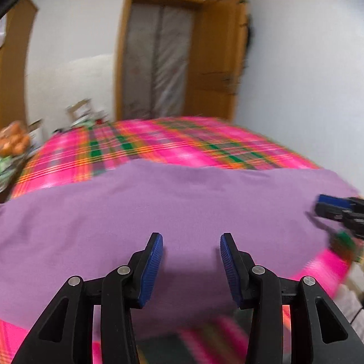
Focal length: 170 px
Operator: what depth is pixel (219, 294) at
Answer in cm. No need to be exact. Say it as you would aloud.
Robot: eleven centimetres
Operator: checking depth order, pixel (73, 167) or the purple garment seen at (165, 207) nearer the camera?
Robot: the purple garment seen at (165, 207)
Operator: Can you tell how far the pink plaid cover seen at (165, 142) is from the camera in cm? No need to be exact. Say it as you would aloud.
Robot: forty-two centimetres
Operator: I'm trying to figure out how much farther back pixel (175, 91) is than pixel (138, 146). Any idea in cm? No need to be exact. Say it as you would aloud.
Robot: one hundred fifty-two centimetres
Operator: distance camera pixel (121, 201)
Answer in cm. No need to be exact. Say it as you would aloud.
Robot: twenty centimetres
Operator: Estimate the true distance between pixel (201, 265) and the purple garment seen at (165, 207). Answer in cm. No need to be exact. Say it as you would aloud.
Robot: nine centimetres
